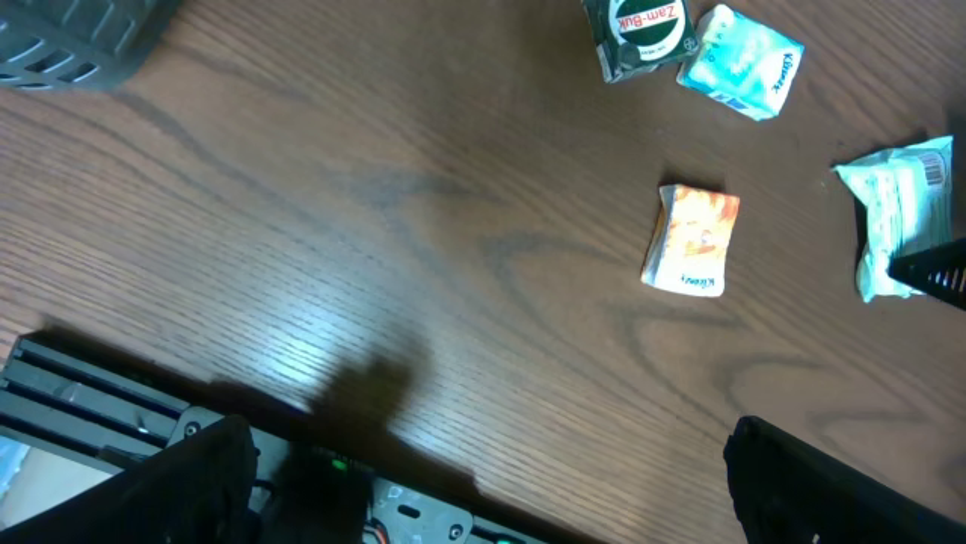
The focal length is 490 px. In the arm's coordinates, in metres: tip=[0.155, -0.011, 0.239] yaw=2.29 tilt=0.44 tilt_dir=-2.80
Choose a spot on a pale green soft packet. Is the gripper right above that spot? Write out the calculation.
Pale green soft packet: at (897, 180)
Going straight down, the gripper lands at: (422, 302)
Gap right in the picture ≈ 0.369 m
Gap up in the picture ≈ 0.096 m
Picture right, in the arm's axes = (cos(yaw), sin(yaw)) = (cos(2.29), sin(2.29)) = (-0.659, 0.752)
Picture up, in the arm's axes = (-sin(yaw), cos(yaw)) = (-0.752, -0.659)
Move = gap right × picture right + gap up × picture up = 0.369 × (-0.659, 0.752) + 0.096 × (-0.752, -0.659) = (-0.315, 0.214) m
Target = tip + move = (0.155, -0.011) + (-0.315, 0.214) = (-0.160, 0.203) m
Distance to move = √((-0.315)² + 0.214²) = 0.381 m
Lined up (within 0.02 m)? 0.381 ≥ 0.02, so no
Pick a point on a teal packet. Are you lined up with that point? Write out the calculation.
Teal packet: at (743, 68)
Going straight down, the gripper lands at: (422, 302)
Gap right in the picture ≈ 0.218 m
Gap up in the picture ≈ 0.165 m
Picture right, in the arm's axes = (cos(yaw), sin(yaw)) = (cos(2.29), sin(2.29)) = (-0.659, 0.752)
Picture up, in the arm's axes = (-sin(yaw), cos(yaw)) = (-0.752, -0.659)
Move = gap right × picture right + gap up × picture up = 0.218 × (-0.659, 0.752) + 0.165 × (-0.752, -0.659) = (-0.268, 0.055) m
Target = tip + move = (0.155, -0.011) + (-0.268, 0.055) = (-0.113, 0.044) m
Distance to move = √((-0.268)² + 0.055²) = 0.274 m
Lined up (within 0.02 m)? 0.274 ≥ 0.02, so no
